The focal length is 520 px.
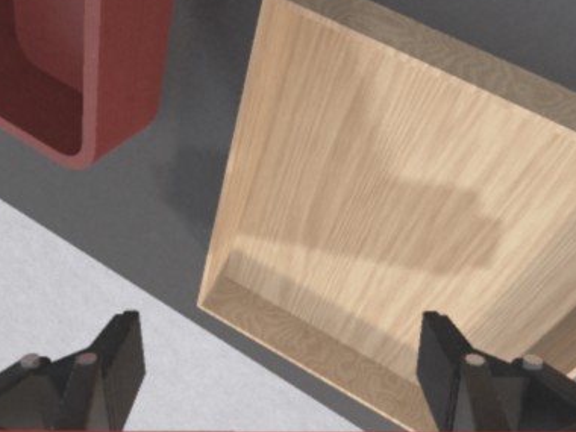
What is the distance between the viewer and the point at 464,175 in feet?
0.72

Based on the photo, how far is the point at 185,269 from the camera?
1.131 ft

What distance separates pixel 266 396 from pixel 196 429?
62.4 cm

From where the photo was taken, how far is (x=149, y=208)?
32.6cm

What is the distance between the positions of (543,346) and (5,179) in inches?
14.45

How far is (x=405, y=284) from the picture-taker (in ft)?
0.87

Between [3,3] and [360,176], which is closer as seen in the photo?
[360,176]

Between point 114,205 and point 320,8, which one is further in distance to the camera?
point 114,205

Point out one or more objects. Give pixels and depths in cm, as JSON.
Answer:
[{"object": "tray", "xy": [425, 203], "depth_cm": 23.5}]

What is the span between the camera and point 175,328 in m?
1.93

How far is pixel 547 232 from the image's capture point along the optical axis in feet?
0.71

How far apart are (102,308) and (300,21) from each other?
2080 mm

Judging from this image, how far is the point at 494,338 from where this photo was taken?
0.26 m

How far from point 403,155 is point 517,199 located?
0.05 metres

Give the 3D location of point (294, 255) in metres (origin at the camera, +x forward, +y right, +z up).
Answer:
(0.289, 0.004, -0.022)

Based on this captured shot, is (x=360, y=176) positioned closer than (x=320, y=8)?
No

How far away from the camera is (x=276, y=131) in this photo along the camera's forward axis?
0.816 ft

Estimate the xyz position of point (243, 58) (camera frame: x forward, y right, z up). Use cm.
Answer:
(23.9, -2.0, 7.1)
